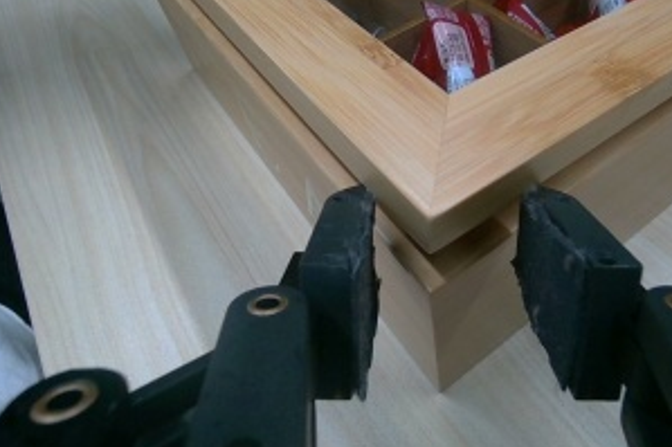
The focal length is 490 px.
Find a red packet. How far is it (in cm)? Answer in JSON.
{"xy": [452, 59], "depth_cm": 14.2}
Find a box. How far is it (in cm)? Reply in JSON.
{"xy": [612, 108], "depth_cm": 9.5}
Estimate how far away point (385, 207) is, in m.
0.096
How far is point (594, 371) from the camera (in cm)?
7.6
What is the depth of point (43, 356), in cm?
18.1
